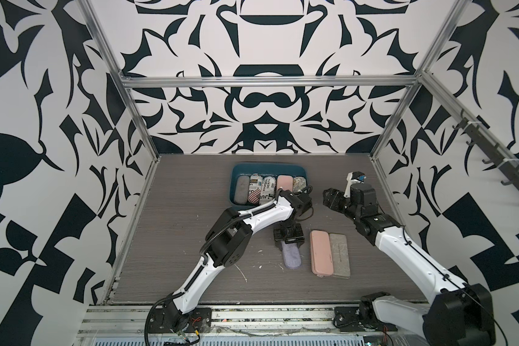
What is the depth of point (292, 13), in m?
0.777
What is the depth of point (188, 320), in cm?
67.5
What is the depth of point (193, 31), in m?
0.819
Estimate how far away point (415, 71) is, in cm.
93.3
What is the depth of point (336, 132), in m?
1.185
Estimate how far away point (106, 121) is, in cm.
88.8
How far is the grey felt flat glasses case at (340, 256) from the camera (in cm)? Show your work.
Edge pixels: (337, 233), (342, 278)
True size ~ 16.4 cm
Apparent size = sqrt((342 - 337)**2 + (278 - 233)**2) = 45 px
Focal length ~ 230 px
Distance from the camera = focal length * true size / apparent size = 230 * 16.4 / 45 = 83.8 cm
